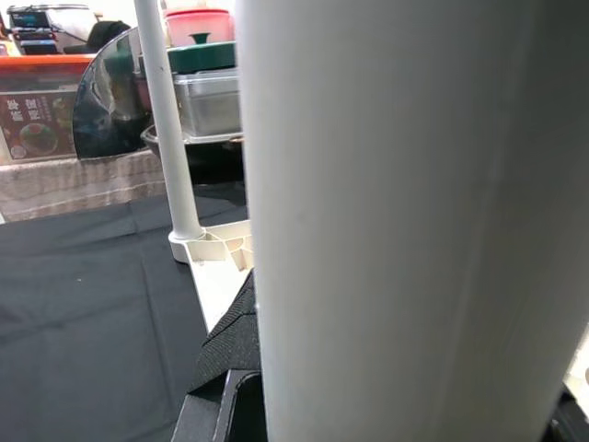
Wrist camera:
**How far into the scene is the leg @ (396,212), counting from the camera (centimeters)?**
The camera is 4.3 centimeters from the leg @ (396,212).

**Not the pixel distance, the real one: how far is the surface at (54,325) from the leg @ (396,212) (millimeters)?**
I'd say 476 millimeters.

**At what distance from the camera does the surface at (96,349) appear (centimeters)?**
38.1 centimeters.

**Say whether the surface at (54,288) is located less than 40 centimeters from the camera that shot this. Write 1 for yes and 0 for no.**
0

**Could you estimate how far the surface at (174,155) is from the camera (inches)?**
It's roughly 18.7 inches from the lens.

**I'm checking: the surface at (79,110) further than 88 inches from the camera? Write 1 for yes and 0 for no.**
0

